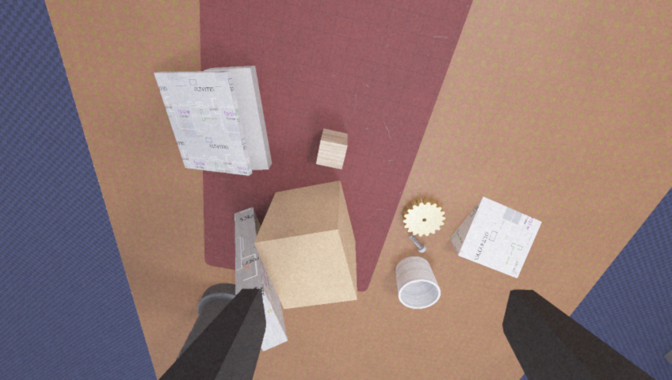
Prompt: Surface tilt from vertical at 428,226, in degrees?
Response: 89 deg.

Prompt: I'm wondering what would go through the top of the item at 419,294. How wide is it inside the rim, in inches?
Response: 1.9 inches.

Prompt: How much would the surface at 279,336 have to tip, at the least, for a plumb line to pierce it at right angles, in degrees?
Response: 21 deg.

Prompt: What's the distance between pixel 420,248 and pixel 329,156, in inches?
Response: 7.3 inches.

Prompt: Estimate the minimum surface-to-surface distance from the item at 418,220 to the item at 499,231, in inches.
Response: 1.1 inches.

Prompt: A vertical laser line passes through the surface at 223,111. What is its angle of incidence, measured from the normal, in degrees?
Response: 17 deg.

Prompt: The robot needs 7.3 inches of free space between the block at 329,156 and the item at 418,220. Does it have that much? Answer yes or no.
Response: No.

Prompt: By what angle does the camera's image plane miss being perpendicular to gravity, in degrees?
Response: 29 deg.

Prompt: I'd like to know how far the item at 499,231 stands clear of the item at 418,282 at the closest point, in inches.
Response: 1.8 inches.

